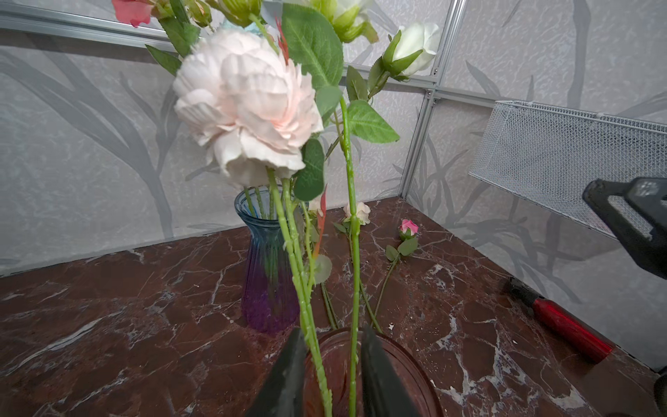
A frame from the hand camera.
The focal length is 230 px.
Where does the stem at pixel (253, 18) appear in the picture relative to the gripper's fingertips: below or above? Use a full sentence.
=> The stem at pixel (253, 18) appears above the gripper's fingertips in the picture.
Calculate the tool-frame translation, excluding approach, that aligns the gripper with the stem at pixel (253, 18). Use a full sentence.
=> The in-plane displacement from the gripper axis to the stem at pixel (253, 18) amounts to 1.9 in to the left and 4.8 in up.
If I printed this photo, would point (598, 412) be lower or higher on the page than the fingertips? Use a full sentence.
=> In the photo, point (598, 412) appears lower than the fingertips.
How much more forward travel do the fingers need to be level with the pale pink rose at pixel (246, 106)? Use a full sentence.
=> Along where the gripper points, the separation between its tips and the pale pink rose at pixel (246, 106) is 1.8 in.
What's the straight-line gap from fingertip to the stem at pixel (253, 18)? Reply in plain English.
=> Distance from the fingertips to the stem at pixel (253, 18): 7.2 in.
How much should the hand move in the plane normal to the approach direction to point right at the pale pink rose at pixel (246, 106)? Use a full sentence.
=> Aiming the tool tip at the pale pink rose at pixel (246, 106) without moving forward requires 1.4 in to the left and 3.1 in up.
